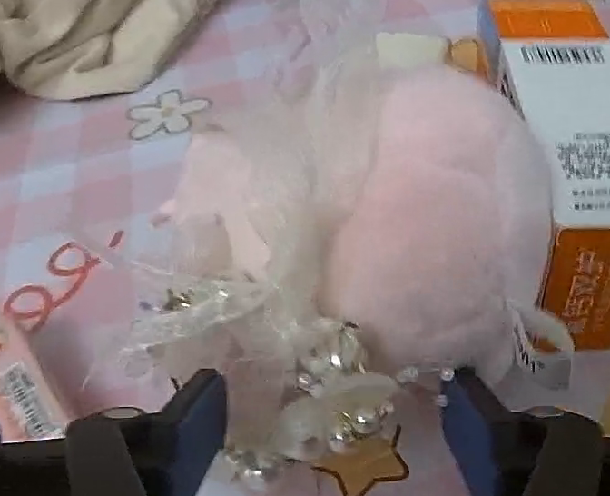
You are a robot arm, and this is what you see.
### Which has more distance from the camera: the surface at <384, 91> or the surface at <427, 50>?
The surface at <427, 50>.

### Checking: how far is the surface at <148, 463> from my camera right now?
Roughly 96 mm.

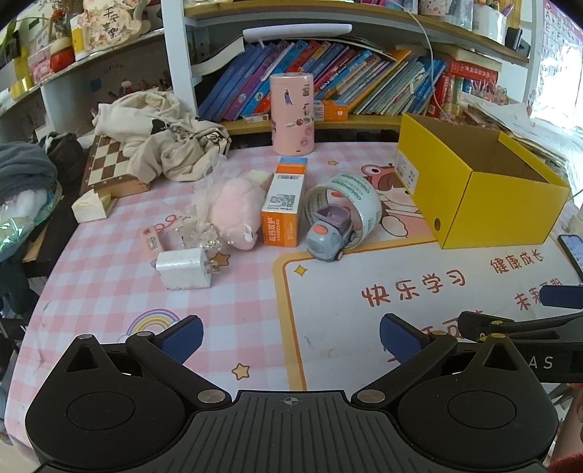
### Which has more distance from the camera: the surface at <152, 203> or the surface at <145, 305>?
The surface at <152, 203>.

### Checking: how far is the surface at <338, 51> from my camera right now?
Roughly 508 mm.

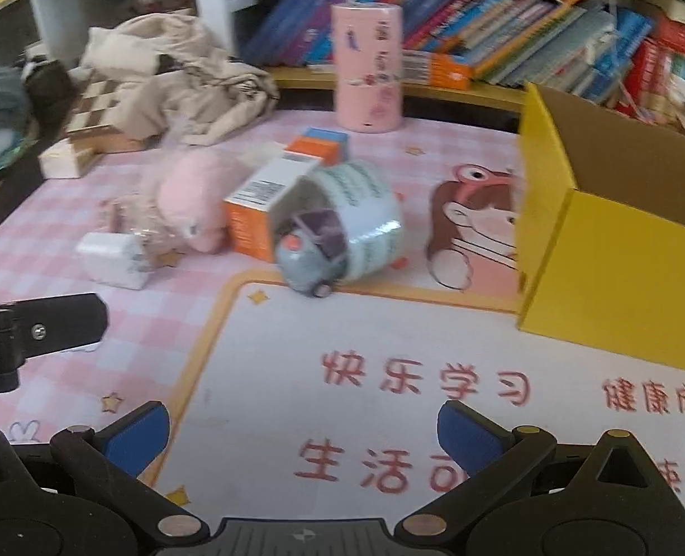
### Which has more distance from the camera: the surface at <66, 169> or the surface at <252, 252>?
The surface at <66, 169>.

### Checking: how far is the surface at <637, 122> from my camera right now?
Roughly 327 mm.

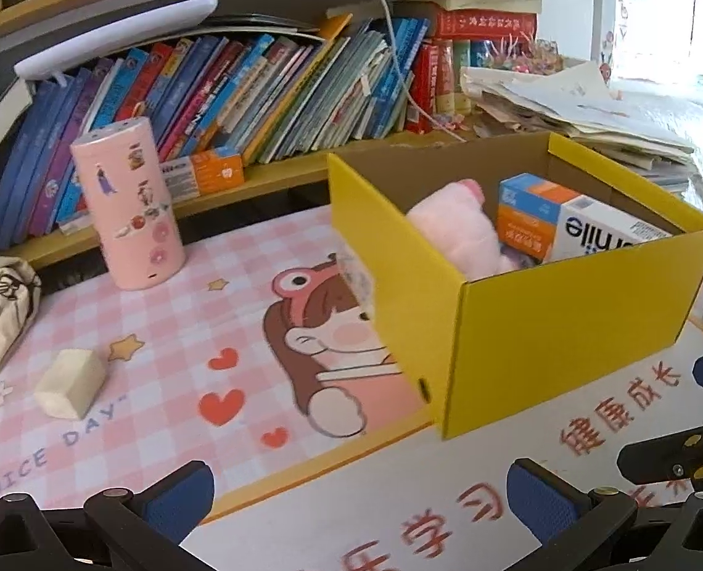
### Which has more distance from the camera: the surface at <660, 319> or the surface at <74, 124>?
The surface at <74, 124>.

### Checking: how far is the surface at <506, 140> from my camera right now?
Roughly 422 mm.

